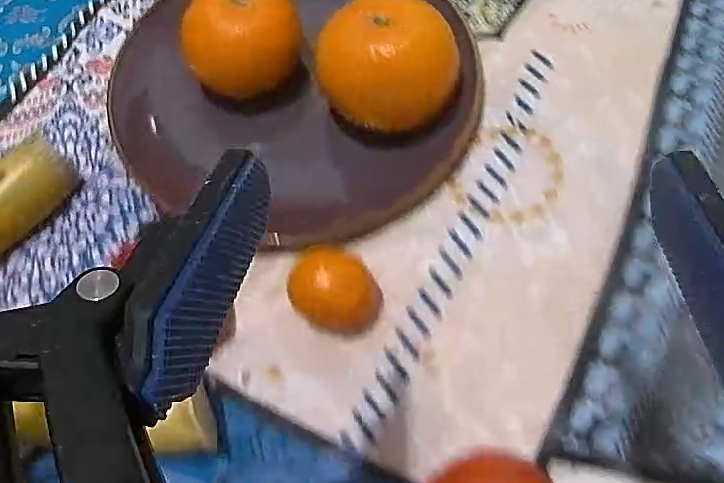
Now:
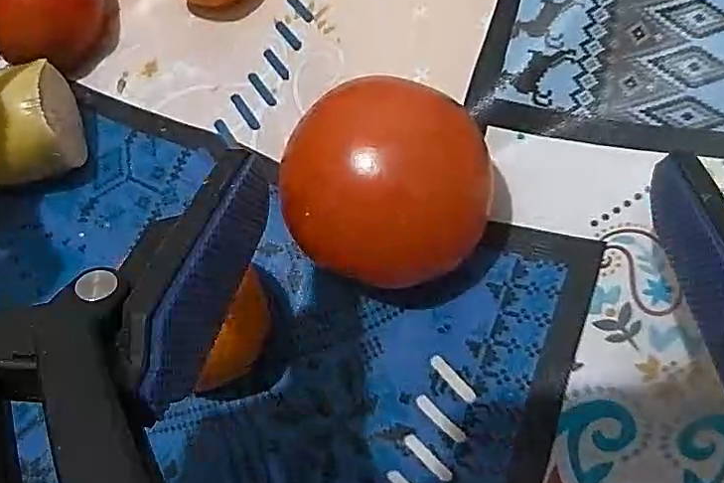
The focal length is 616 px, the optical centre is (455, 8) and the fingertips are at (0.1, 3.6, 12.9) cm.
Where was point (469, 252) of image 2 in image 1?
out of view
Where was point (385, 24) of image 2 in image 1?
[480, 374]
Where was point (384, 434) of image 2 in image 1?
out of view
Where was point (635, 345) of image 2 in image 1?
out of view
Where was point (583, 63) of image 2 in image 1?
[628, 426]
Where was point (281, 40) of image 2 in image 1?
[390, 366]
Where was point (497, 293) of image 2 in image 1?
out of view
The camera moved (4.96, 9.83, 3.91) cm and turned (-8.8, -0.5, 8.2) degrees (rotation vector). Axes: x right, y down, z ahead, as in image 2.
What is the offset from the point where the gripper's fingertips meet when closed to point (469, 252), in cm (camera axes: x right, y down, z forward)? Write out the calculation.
Same point in image 1: out of view, so can't triangulate
Depth by eye ≈ 12.4 cm
Right of the camera ≈ 0.3 cm
Down from the camera ≈ 5.2 cm
Offset = (right, down, depth) - fingertips = (0.3, 5.2, 12.4) - (0.1, 3.6, 12.9) = (0.2, 1.6, -0.5) cm
Is that point where the fingertips would close? maybe
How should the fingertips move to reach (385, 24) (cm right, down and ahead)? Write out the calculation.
Same point in image 1: (480, 374)
Lens distortion: too large to triangulate
Depth by eye ≈ 18.2 cm
Right of the camera = (x - centre x) × depth / focal length = (385 - 455) × 18.2 / 616 = -2.1 cm
Down from the camera = (y - centre y) × depth / focal length = (24 - 8) × 18.2 / 616 = 0.5 cm
Offset = (right, down, depth) - fingertips = (-2.1, 0.5, 18.2) - (0.1, 3.6, 12.9) = (-2.2, -3.1, 5.3) cm
Is that point where the fingertips would close? no
